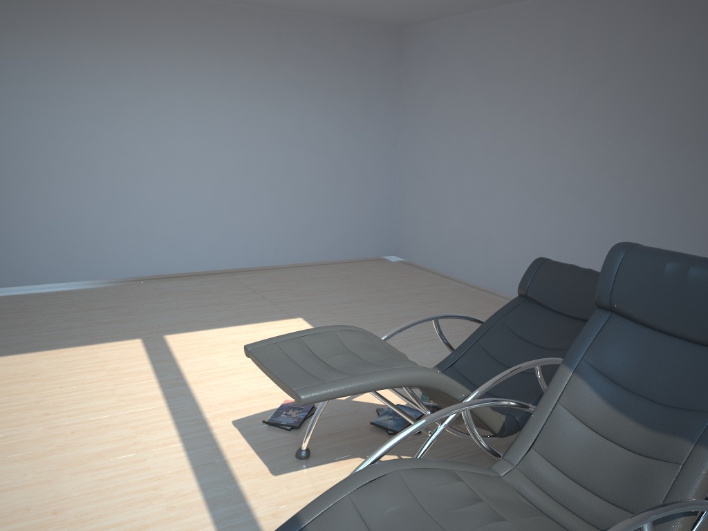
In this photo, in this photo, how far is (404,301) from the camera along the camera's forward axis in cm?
618

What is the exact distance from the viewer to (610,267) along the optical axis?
248cm

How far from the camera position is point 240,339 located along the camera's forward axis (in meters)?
4.90

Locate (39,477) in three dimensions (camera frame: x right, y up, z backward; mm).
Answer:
(-1494, -1006, -2910)

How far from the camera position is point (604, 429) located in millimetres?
2246

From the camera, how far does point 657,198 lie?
4.86 metres

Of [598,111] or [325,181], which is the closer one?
[598,111]

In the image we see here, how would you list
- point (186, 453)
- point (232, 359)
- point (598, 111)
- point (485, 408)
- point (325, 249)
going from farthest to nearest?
1. point (325, 249)
2. point (598, 111)
3. point (232, 359)
4. point (186, 453)
5. point (485, 408)

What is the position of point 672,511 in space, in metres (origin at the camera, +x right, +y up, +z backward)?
(0.89, -0.69, -1.72)

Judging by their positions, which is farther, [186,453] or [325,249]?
[325,249]

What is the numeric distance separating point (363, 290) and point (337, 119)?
223cm

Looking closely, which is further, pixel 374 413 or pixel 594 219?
pixel 594 219

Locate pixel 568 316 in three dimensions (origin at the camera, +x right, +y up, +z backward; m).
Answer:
(1.18, -0.28, -3.37)

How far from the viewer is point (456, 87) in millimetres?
6849

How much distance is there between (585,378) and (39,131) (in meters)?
5.51

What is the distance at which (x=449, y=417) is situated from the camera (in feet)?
8.47

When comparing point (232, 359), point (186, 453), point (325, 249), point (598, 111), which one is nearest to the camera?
point (186, 453)

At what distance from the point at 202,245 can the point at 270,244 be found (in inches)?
32.4

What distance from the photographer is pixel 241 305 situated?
5.83 m

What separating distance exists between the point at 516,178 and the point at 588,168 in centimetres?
87

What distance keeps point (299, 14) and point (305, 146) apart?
4.80 feet

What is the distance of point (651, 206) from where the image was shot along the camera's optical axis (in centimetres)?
491

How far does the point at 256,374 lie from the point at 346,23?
472cm
